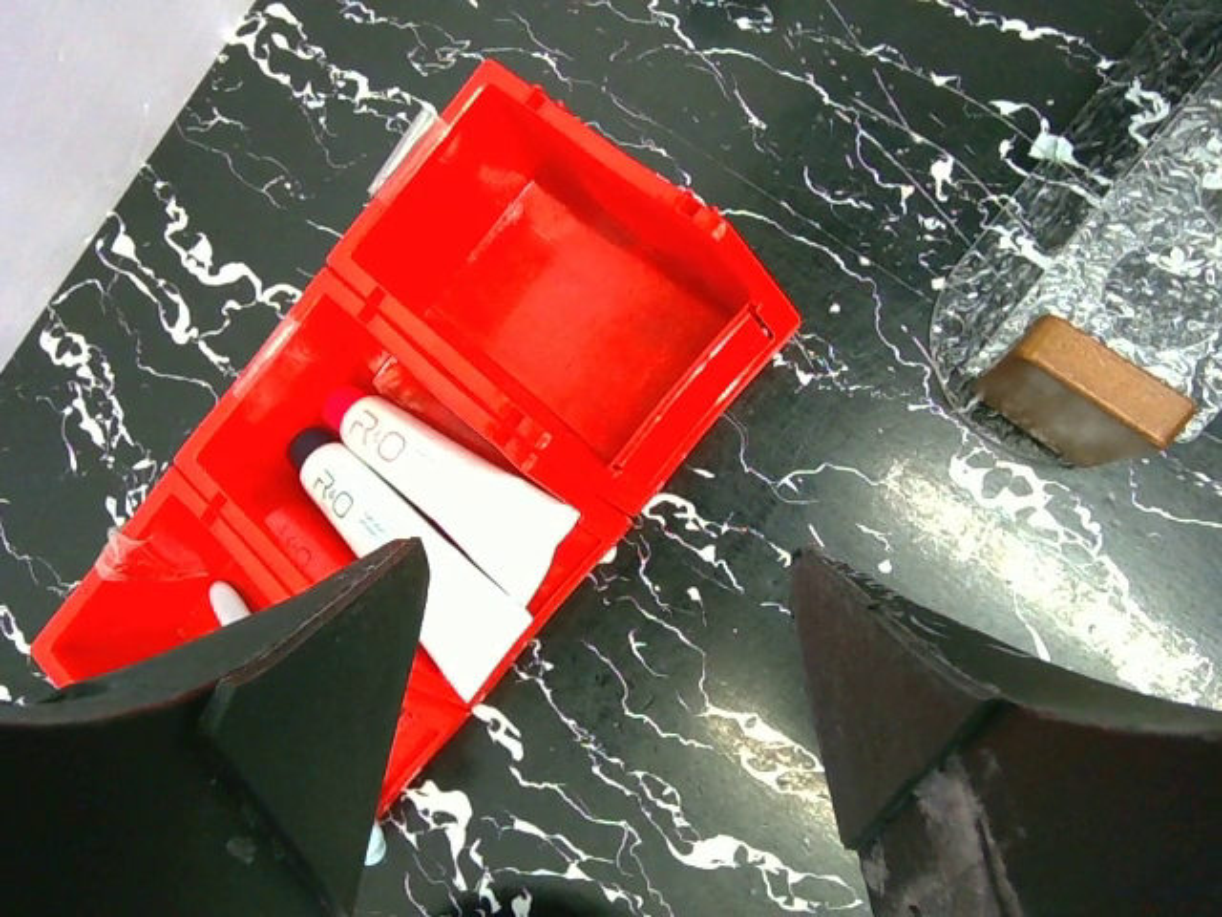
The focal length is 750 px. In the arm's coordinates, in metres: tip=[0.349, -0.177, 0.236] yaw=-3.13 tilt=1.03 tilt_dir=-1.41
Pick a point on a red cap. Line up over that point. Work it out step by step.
Red cap: pixel (340, 400)
Where the gripper would land: (719, 570)
Error right in the picture ≈ -0.193 m
Error up in the picture ≈ 0.085 m
Picture right, in the arm's axes = (cos(yaw), sin(yaw)) = (cos(-3.13), sin(-3.13)) = (-1.000, -0.012)
Picture up, in the arm's axes = (-sin(yaw), cos(yaw)) = (0.012, -1.000)
Move = error right × picture right + error up × picture up = -0.193 × (-1.000, -0.012) + 0.085 × (0.012, -1.000) = (0.194, -0.083) m
Target = tip + move = (0.349, -0.177) + (0.194, -0.083) = (0.543, -0.260) m
Distance to move = √(0.194² + (-0.083)²) = 0.211 m
Lined up before moving (within 0.02 m)? 0.211 ≥ 0.02, so no
